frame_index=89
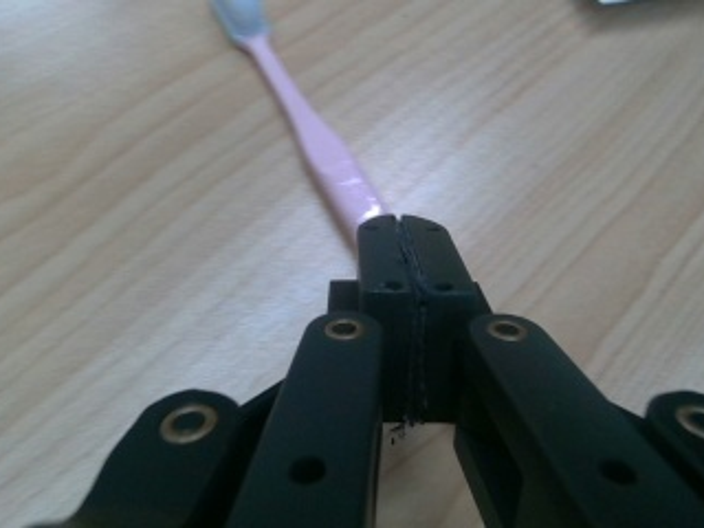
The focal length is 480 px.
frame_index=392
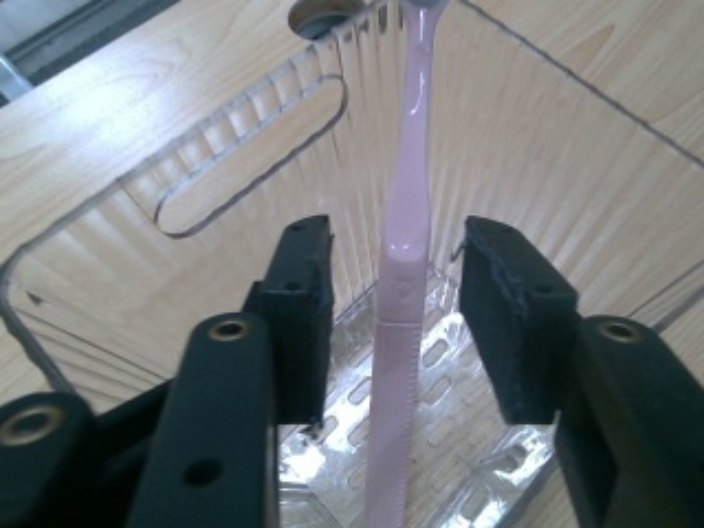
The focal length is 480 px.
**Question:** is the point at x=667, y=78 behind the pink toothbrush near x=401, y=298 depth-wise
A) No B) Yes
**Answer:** B

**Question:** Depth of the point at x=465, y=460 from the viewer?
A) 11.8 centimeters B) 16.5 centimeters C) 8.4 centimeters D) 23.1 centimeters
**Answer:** B

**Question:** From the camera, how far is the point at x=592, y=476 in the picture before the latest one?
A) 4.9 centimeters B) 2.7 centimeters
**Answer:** A

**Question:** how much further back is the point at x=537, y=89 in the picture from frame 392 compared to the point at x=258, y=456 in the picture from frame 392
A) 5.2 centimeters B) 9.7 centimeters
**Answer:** A

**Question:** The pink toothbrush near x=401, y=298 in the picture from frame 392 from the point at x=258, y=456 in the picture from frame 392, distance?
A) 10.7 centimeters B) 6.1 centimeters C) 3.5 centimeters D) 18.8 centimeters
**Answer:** B

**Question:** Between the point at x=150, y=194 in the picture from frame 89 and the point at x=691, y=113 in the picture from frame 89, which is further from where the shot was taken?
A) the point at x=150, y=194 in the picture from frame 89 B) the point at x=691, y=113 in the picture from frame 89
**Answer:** B

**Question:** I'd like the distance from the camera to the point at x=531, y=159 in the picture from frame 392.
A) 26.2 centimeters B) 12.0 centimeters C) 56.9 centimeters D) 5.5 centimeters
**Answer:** B

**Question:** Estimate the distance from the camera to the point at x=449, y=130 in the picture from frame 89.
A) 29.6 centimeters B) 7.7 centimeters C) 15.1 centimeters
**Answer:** C

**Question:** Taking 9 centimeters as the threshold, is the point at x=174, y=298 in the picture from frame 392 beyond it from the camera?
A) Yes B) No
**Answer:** A

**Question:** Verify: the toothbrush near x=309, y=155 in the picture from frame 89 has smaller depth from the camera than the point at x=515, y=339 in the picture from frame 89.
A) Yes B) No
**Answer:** B

